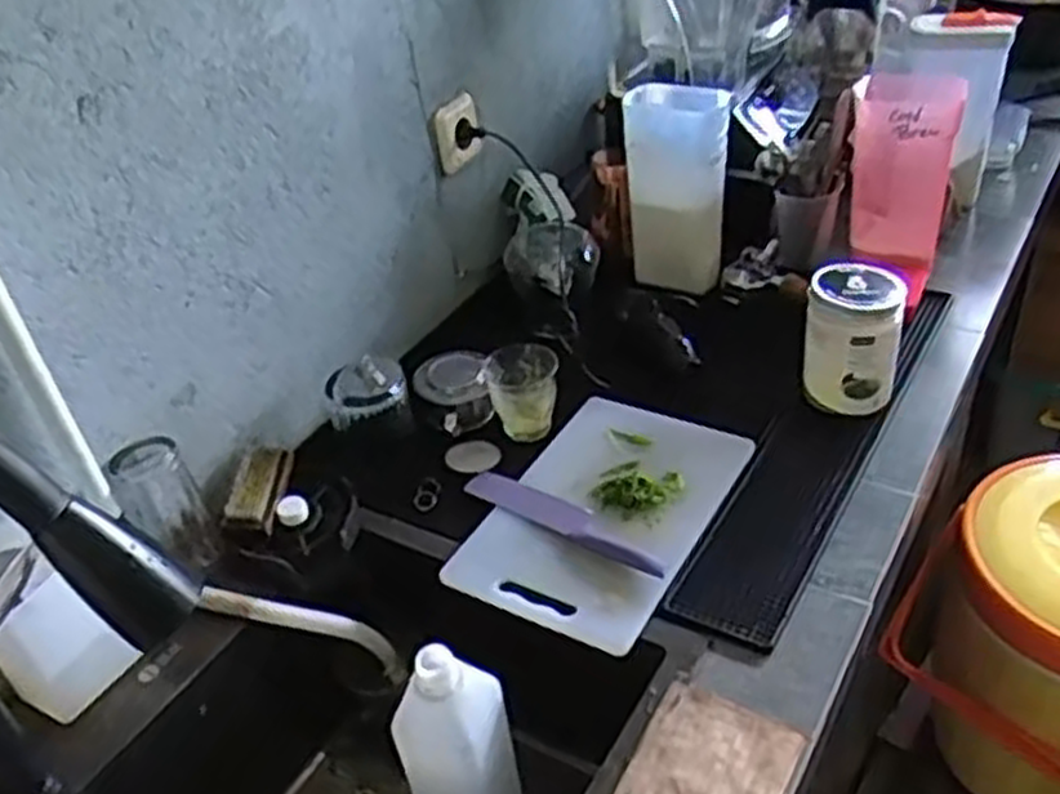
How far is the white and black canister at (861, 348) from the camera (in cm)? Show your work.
Endpoints: (862, 262), (839, 414)
True span ~ 15.8 cm
Span in the image = sqrt((862 - 839)**2 + (414 - 262)**2) = 154 px
Focal length ~ 980 px
Distance from the camera = focal length * true span / span in the image = 980 * 15.8 / 154 = 100.5 cm
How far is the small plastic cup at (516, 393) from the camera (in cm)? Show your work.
Endpoints: (524, 343), (524, 443)
True span ~ 10.7 cm
Span in the image = 443 - 343 = 100 px
Distance from the camera = focal length * true span / span in the image = 980 * 10.7 / 100 = 104.9 cm
